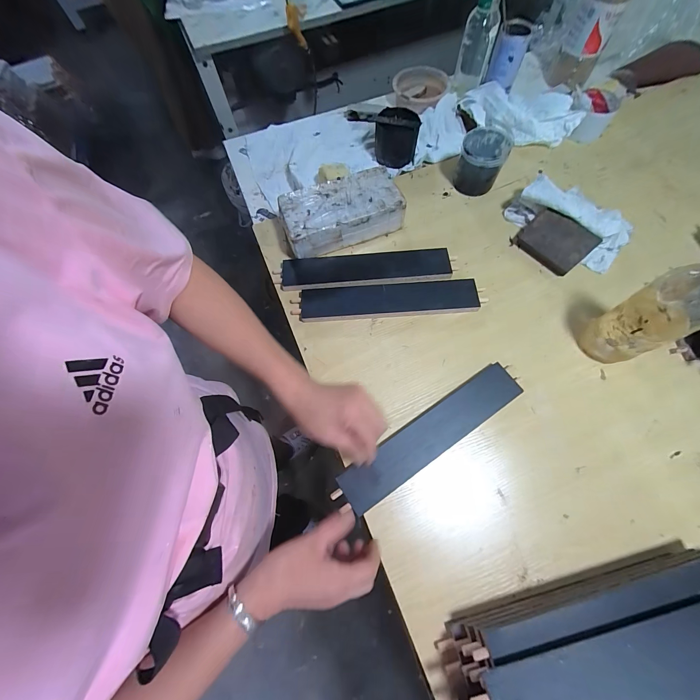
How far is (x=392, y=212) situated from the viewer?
510 mm

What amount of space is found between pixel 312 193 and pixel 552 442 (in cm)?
53.3

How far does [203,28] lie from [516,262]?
102.2 cm

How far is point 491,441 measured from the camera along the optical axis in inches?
16.38

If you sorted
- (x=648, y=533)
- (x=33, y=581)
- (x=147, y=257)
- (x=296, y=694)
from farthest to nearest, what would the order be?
(x=296, y=694) → (x=648, y=533) → (x=147, y=257) → (x=33, y=581)

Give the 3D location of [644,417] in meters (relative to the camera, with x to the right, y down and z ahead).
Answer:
(0.419, 0.095, 0.431)

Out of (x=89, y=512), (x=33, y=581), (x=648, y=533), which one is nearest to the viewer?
(x=33, y=581)

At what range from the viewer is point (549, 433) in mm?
426

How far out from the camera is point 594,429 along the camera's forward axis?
0.428 meters

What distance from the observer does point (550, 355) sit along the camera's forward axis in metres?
0.462

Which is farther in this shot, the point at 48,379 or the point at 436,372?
the point at 436,372

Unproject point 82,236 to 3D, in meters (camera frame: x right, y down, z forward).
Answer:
(-0.193, -0.082, 0.219)

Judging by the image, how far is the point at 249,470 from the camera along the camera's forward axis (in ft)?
1.240

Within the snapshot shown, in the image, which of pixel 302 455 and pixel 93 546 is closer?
pixel 93 546

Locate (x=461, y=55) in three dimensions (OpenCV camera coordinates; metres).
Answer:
(0.252, -0.667, 0.685)

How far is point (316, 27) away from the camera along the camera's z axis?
87.1cm

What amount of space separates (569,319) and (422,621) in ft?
1.552

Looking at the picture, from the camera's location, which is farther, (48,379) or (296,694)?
(296,694)

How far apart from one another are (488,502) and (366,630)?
3.202 feet

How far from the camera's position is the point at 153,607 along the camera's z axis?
22.2cm

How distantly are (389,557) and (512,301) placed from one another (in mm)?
420

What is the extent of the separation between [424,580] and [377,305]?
1.223 ft

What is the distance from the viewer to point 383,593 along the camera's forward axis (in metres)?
1.051
